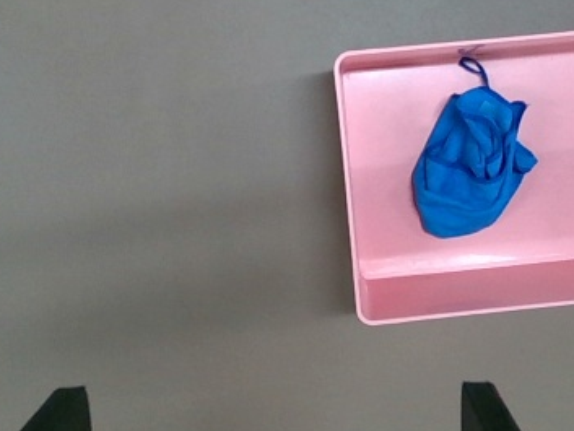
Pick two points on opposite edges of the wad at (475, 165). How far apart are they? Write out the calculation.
Physical size ≈ 15.3 cm
Endpoints: (444, 238), (505, 97)
Apparent size = √((505 - 444)² + (238 - 97)²) = 154 px
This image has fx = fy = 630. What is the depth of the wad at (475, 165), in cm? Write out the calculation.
Distance from the camera = focal length × physical size / apparent size = 630 × 15.3 / 154 = 62.6 cm
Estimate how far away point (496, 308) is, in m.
0.566
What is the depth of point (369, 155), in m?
0.642
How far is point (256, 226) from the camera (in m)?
0.651
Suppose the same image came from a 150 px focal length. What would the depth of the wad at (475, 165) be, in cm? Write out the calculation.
Distance from the camera = focal length × physical size / apparent size = 150 × 15.3 / 154 = 14.9 cm
